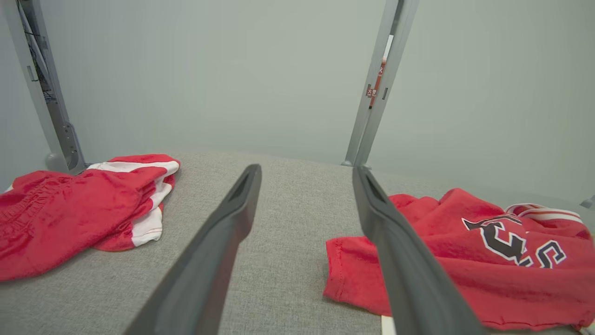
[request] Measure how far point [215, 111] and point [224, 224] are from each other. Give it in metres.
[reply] Looks like 0.717 m.
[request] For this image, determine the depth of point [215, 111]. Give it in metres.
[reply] Around 0.726 m.
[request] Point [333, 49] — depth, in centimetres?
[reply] 63.3 cm.
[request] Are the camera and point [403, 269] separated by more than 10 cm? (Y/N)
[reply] N.
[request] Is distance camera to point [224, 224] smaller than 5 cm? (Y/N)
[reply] N.
